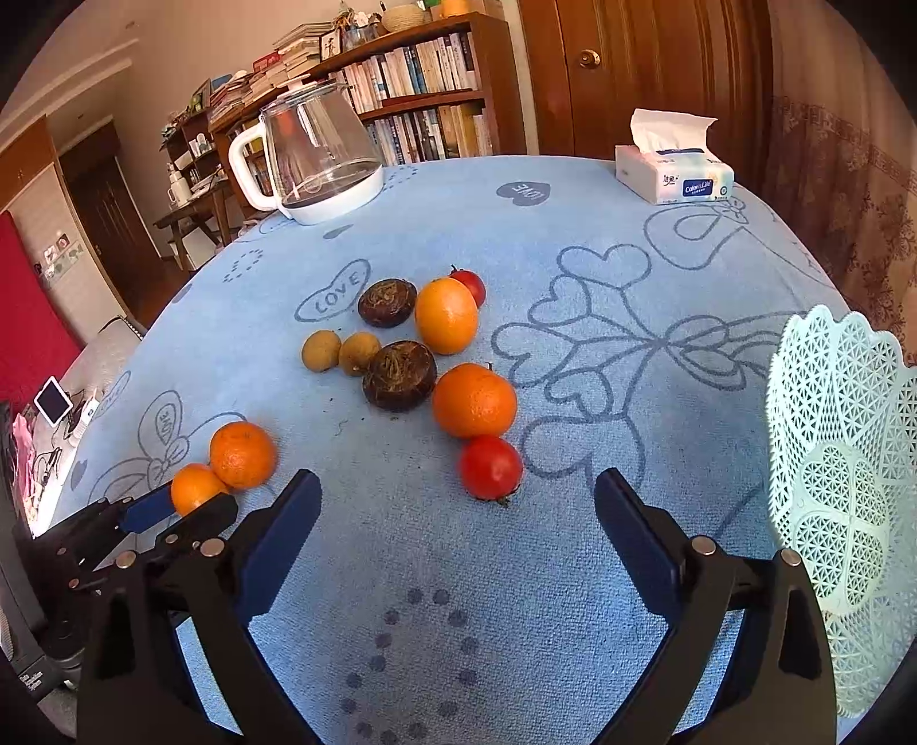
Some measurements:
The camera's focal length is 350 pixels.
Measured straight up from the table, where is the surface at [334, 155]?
about 7.4 cm
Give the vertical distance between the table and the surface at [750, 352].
about 0.0 cm
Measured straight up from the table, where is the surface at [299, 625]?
about 0.0 cm
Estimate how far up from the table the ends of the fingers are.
about 3.1 cm
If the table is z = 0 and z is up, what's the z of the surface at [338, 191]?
about 3.0 cm
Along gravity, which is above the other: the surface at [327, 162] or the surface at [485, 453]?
the surface at [327, 162]
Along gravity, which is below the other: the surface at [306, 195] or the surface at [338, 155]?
the surface at [306, 195]
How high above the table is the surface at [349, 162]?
about 5.7 cm
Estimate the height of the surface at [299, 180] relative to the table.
about 5.9 cm
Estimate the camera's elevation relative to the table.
about 15.2 cm
